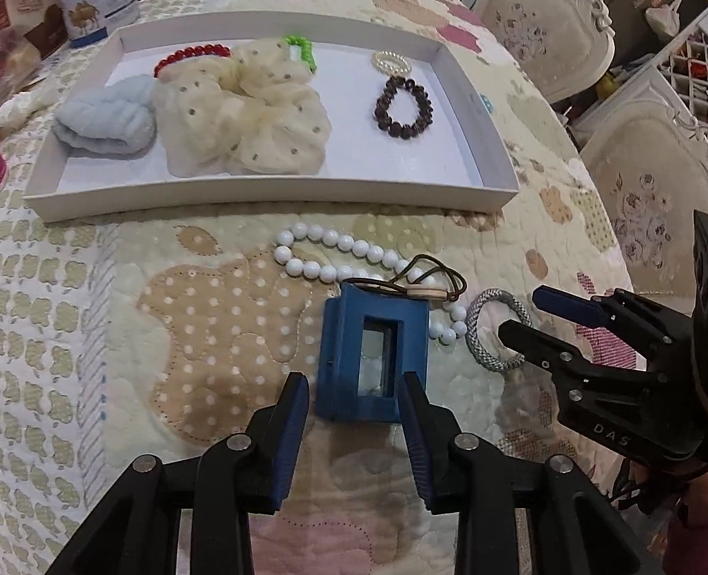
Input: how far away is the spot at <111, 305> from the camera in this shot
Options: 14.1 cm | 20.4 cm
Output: 14.1 cm
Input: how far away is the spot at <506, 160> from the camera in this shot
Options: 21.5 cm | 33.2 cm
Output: 21.5 cm
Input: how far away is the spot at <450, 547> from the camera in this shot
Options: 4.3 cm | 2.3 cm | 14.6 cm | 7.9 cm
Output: 14.6 cm
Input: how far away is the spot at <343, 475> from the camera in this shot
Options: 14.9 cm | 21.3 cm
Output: 14.9 cm
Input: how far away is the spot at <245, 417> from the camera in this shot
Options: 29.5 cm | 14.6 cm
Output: 14.6 cm
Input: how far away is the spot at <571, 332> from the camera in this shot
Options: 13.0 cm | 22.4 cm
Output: 22.4 cm
